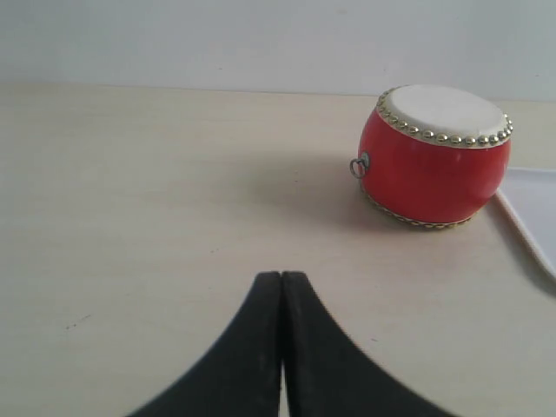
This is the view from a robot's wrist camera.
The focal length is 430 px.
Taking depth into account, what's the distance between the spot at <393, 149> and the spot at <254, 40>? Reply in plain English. They're about 333 millimeters apart.
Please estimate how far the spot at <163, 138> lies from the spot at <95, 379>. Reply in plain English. Around 316 millimeters, point to point.
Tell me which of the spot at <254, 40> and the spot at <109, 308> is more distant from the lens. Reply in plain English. The spot at <254, 40>, by depth.
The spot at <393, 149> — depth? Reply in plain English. Close to 379 millimeters.
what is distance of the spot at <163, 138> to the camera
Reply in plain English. It's roughly 535 millimeters from the lens.
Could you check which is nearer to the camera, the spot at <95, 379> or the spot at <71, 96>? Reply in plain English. The spot at <95, 379> is in front.
